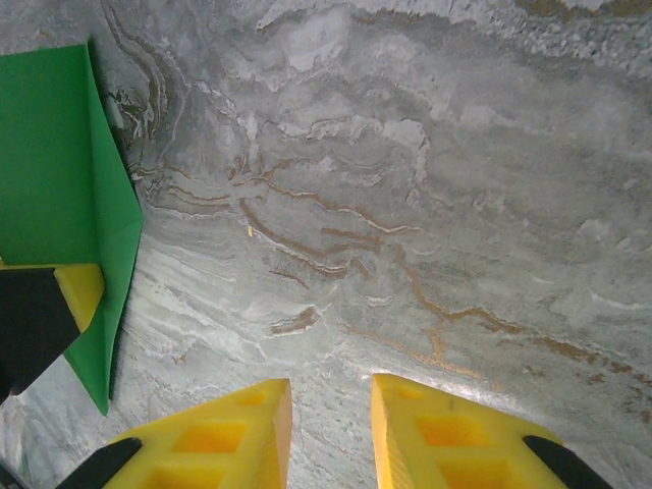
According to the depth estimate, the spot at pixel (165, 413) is 20.5cm from the camera.
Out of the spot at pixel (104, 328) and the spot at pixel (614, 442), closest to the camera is the spot at pixel (614, 442).
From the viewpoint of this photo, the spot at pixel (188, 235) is 17.4cm away.
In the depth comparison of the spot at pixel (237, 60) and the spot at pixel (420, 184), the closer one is the spot at pixel (420, 184).
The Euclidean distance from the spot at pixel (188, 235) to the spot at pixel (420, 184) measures 10.9cm.
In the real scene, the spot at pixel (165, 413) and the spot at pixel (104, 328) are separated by 6.3cm, point to point.
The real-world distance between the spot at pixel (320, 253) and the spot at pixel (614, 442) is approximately 8.9cm.
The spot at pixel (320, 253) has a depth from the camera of 13.1cm.
